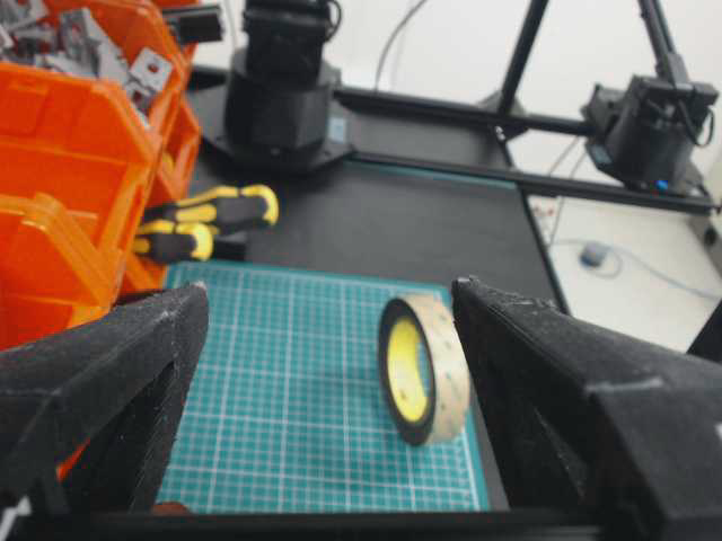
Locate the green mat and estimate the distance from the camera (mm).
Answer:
[295, 395], 602 mm

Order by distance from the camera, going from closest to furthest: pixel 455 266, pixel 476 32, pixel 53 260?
1. pixel 53 260
2. pixel 455 266
3. pixel 476 32

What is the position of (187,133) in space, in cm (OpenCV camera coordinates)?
(-13.2, -10.9, 59.4)

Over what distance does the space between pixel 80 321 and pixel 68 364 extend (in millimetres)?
199

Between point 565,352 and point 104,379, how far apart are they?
6.9cm

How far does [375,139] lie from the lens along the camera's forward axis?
95.8cm

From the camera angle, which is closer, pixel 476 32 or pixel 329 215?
pixel 329 215

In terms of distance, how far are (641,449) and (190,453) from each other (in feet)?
1.614

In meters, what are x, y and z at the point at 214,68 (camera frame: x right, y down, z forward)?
(-0.184, -0.275, 0.997)

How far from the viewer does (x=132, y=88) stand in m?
0.421

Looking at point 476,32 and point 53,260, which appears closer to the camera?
point 53,260

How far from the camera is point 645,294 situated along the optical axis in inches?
81.03

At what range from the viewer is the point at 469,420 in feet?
1.995

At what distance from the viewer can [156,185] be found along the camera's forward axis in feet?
1.663

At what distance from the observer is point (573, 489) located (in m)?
0.123

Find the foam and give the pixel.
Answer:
[425,367]

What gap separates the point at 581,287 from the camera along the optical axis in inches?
79.86

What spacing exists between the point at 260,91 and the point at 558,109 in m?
1.491

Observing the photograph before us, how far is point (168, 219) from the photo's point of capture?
0.476 meters
